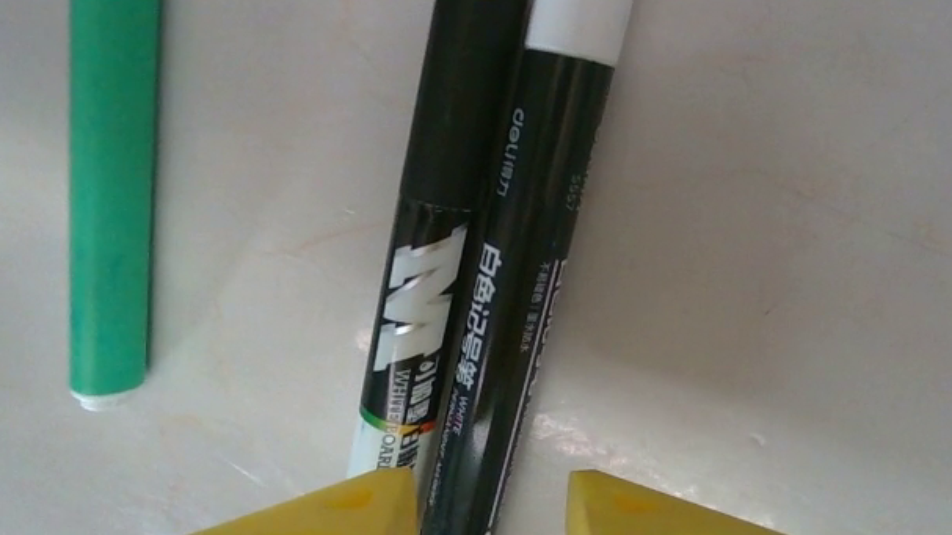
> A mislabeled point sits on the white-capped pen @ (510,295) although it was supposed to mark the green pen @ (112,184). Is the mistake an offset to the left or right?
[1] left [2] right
2
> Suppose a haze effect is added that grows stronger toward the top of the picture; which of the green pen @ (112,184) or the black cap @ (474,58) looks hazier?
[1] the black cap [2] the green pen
1
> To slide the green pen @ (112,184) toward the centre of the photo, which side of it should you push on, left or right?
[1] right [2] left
2
